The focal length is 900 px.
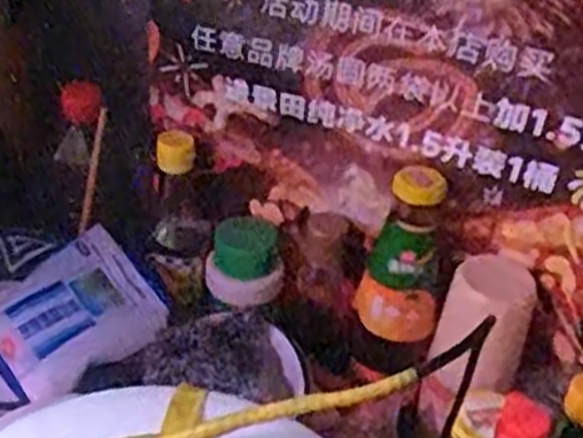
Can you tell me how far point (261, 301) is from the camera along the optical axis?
2.509ft

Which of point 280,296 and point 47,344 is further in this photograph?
point 280,296

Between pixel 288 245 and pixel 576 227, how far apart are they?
0.229m

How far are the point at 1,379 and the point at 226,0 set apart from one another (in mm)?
341

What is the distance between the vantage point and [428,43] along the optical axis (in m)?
0.635

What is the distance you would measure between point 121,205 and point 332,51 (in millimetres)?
231

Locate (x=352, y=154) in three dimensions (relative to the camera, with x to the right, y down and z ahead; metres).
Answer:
(0.048, -0.051, 0.709)

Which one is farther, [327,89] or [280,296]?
[280,296]

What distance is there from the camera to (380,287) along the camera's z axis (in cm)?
69.8

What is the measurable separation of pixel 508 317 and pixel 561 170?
0.378 ft

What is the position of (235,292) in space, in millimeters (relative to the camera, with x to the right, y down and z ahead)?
(-48, 63, 774)

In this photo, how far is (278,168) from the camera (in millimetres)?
753

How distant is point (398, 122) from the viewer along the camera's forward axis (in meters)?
0.679

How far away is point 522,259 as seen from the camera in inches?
27.47

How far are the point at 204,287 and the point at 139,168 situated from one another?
12.0cm

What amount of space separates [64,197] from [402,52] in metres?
0.310

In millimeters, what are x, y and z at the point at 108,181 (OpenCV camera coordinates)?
(-156, -32, 753)

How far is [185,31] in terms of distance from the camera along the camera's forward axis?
692mm

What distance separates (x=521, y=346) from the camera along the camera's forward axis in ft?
2.280

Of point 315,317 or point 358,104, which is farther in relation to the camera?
point 315,317

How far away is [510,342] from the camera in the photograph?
2.264ft
